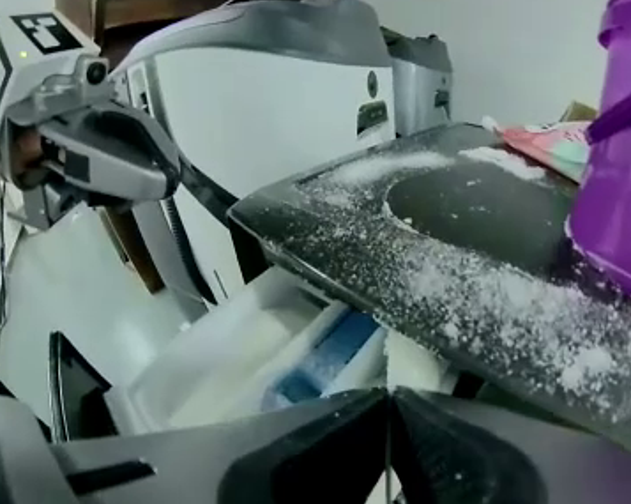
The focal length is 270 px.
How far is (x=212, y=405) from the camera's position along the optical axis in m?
0.15

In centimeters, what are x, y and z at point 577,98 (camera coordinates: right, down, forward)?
(117.7, -76.9, 76.8)

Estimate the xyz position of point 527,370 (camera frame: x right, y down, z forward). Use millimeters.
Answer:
(74, 44, 72)

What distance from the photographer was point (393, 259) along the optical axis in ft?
0.45

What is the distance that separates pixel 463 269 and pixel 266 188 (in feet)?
0.57

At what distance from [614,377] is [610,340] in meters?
0.02

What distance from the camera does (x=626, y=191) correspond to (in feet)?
0.26

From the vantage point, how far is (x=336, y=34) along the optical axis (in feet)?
1.21

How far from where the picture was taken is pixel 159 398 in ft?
0.49

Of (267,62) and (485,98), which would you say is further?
(485,98)

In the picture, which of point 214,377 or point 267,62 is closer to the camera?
point 214,377

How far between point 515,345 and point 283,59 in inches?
16.66

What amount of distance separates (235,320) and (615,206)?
25.1cm

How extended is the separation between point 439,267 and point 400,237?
0.03 m

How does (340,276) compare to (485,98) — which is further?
(485,98)

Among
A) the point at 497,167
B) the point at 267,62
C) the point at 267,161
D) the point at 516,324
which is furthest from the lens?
the point at 267,161

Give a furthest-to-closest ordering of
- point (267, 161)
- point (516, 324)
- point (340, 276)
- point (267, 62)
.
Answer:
point (267, 161), point (267, 62), point (340, 276), point (516, 324)

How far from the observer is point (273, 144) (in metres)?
0.41

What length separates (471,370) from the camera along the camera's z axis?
82 mm

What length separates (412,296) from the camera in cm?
11.3

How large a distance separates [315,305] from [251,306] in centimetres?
4.9

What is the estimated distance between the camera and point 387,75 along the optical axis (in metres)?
0.53

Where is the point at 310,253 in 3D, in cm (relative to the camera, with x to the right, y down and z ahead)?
(-0.3, 0.1, 14.8)
